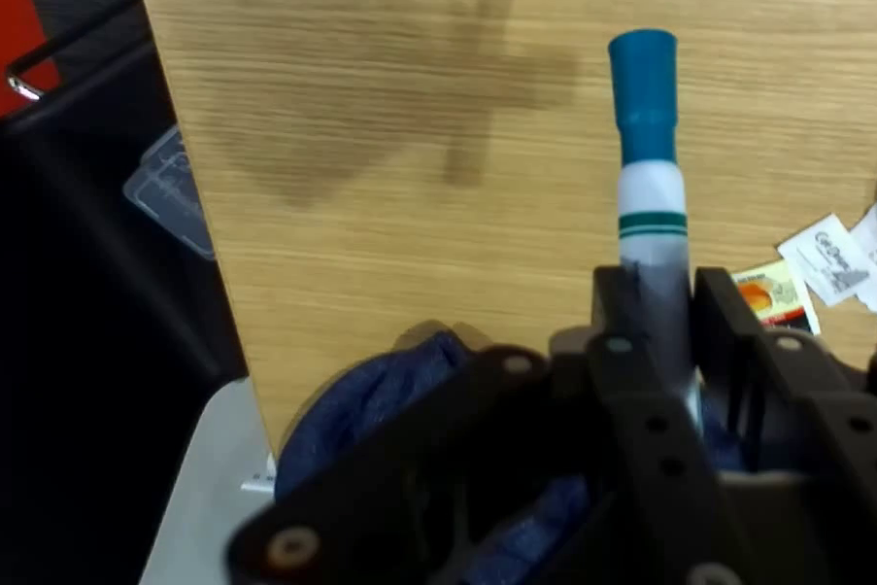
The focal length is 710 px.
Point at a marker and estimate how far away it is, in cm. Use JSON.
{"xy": [652, 209], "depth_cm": 17.4}
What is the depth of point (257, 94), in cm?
41.9
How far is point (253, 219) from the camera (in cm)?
46.9
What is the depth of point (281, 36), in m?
0.396
